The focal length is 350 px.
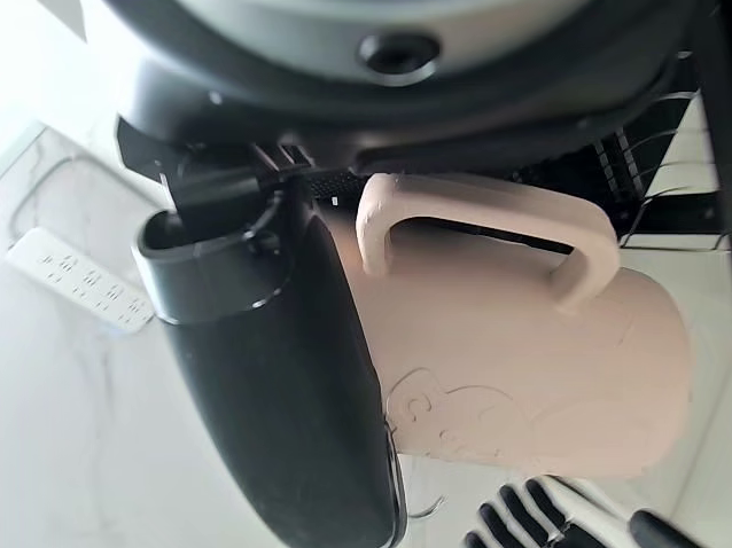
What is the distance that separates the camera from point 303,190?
0.063 m

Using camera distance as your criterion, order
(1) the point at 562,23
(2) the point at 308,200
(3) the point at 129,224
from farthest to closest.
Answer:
(3) the point at 129,224
(2) the point at 308,200
(1) the point at 562,23

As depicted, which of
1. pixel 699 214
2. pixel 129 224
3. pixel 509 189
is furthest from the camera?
pixel 129 224

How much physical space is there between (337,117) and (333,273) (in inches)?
1.15

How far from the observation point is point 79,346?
55.8 centimetres

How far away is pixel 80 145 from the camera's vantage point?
54.8 cm

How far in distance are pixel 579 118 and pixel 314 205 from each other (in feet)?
0.147

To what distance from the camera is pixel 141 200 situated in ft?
1.967

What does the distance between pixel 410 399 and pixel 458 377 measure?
0.054 feet

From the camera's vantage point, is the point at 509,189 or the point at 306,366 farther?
the point at 509,189

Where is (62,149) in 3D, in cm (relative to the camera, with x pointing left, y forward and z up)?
(47.4, 54.7, 19.4)

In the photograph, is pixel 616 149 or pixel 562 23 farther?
pixel 616 149

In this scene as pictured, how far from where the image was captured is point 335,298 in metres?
0.068

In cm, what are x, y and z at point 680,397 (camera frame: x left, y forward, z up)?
(-9.8, 10.7, -3.8)

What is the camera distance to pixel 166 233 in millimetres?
60

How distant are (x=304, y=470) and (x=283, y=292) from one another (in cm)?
4.0

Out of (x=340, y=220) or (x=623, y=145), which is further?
(x=623, y=145)

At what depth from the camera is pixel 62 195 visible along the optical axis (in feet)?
1.804

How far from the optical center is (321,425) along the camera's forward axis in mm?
69

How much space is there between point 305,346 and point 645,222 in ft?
1.733

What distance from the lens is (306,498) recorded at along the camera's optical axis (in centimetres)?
7.4

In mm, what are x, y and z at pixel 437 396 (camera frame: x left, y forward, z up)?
(-21, 102, -36)

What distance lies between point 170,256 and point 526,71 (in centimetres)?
5.7
